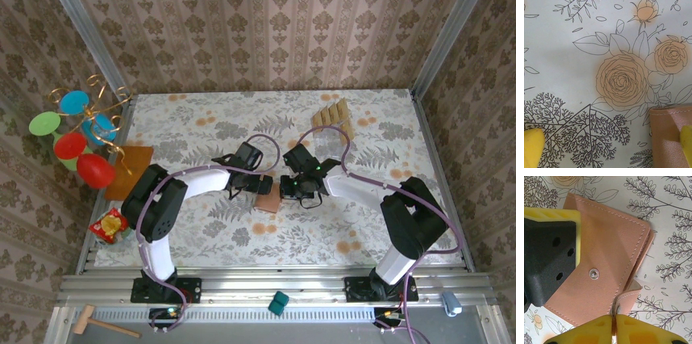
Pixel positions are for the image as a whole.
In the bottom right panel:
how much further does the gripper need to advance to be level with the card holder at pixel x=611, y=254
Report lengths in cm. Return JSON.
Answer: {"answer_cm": 5.0}
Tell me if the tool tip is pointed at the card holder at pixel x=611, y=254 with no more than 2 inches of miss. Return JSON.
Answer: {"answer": true}
